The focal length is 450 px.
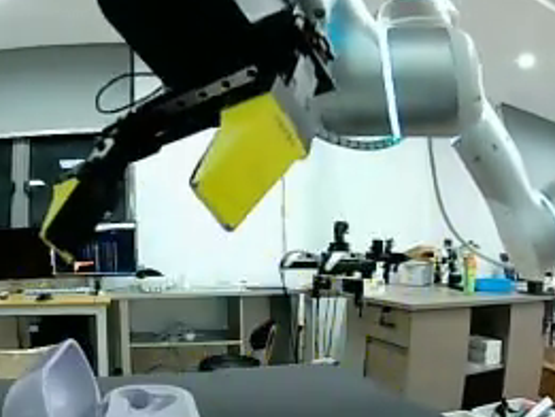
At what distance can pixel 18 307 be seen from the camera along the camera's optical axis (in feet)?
6.149

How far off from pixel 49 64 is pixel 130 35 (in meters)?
3.104

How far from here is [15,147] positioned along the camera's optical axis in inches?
106.62

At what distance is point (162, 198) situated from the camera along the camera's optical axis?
289.3cm

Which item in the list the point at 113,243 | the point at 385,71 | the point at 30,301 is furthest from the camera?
the point at 113,243

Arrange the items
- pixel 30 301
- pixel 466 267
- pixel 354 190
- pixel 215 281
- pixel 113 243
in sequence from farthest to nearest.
pixel 354 190, pixel 215 281, pixel 113 243, pixel 466 267, pixel 30 301

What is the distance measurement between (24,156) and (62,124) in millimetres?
353

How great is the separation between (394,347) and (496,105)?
3.070 metres

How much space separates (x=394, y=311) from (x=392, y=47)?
5.711 feet

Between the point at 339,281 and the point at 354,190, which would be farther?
the point at 354,190

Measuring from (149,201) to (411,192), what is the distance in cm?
193.7

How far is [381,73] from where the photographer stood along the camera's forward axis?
13.31 inches

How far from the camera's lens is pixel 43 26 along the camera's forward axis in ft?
8.194

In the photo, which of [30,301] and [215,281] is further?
[215,281]

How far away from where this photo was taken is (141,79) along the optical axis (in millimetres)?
2969

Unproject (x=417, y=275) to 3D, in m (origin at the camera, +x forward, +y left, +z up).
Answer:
(2.763, -0.914, -0.385)

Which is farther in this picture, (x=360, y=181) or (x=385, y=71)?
(x=360, y=181)

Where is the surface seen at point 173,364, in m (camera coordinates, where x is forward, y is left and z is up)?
(2.541, 0.614, -0.945)

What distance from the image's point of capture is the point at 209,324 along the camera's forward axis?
2789 millimetres

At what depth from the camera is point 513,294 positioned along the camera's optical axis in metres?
2.132

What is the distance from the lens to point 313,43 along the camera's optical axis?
0.586 feet

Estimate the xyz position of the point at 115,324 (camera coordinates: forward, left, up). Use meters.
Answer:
(2.424, 0.934, -0.672)

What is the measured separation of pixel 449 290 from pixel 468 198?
1.461m
